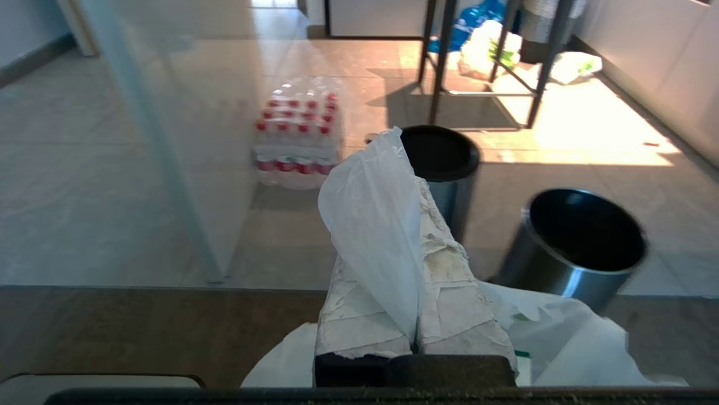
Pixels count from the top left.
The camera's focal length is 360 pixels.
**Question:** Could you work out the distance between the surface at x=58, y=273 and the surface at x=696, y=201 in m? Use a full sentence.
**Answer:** The vector from the surface at x=58, y=273 to the surface at x=696, y=201 has a length of 1.87 m.

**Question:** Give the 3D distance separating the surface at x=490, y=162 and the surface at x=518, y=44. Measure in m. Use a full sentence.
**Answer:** From the surface at x=490, y=162 to the surface at x=518, y=44 it is 1.00 m.

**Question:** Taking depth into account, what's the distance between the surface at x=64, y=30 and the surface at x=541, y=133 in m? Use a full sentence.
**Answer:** The distance separating the surface at x=64, y=30 and the surface at x=541, y=133 is roughly 2.53 m.

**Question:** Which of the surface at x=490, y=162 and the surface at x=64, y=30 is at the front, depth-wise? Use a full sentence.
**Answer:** Measured from the camera, the closer of the surface at x=490, y=162 and the surface at x=64, y=30 is the surface at x=490, y=162.

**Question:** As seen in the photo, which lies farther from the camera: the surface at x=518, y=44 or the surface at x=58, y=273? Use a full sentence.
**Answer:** Of the surface at x=518, y=44 and the surface at x=58, y=273, the camera is farther from the surface at x=518, y=44.

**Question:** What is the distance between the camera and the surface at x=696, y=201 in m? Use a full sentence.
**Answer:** The range from the camera to the surface at x=696, y=201 is 1.17 m.

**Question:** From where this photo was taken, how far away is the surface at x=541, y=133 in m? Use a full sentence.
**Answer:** In camera coordinates, the surface at x=541, y=133 has a depth of 1.42 m.

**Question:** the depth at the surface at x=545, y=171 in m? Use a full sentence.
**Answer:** The surface at x=545, y=171 appears at a camera distance of 1.25 m.

